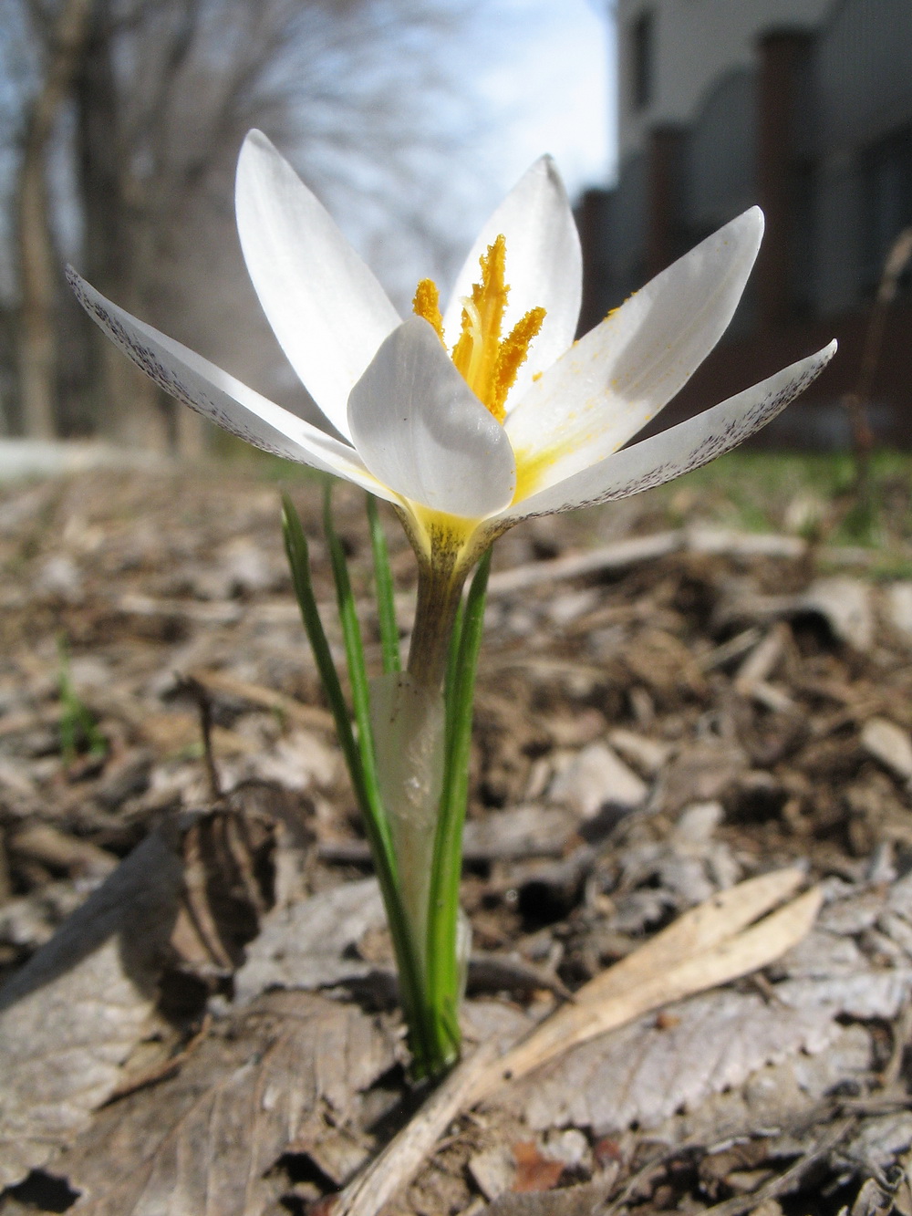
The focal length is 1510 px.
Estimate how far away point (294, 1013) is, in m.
0.172
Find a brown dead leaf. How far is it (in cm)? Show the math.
Location: (666, 1062)
Opposite edges: (500, 1103), (831, 1013)
Apparent size = √((831 - 500)² + (1103 - 1013)²) = 343 px
Real size ≈ 3.8 cm
Distance = focal length × real size / apparent size = 1510 × 3.8 / 343 = 16.7 cm
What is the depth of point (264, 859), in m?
0.182
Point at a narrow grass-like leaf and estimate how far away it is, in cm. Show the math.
Location: (365, 796)
Opposite edges: (283, 495), (433, 1069)
Apparent size = √((433 - 283)² + (1069 - 495)²) = 593 px
Real size ≈ 6.2 cm
Distance = focal length × real size / apparent size = 1510 × 6.2 / 593 = 15.8 cm
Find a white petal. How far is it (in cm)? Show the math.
Location: (678, 444)
Opposite edges: (498, 517), (835, 347)
Apparent size = √((835 - 498)² + (517 - 347)²) = 377 px
Real size ≈ 3.3 cm
Distance = focal length × real size / apparent size = 1510 × 3.3 / 377 = 13.2 cm
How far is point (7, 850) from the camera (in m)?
0.220
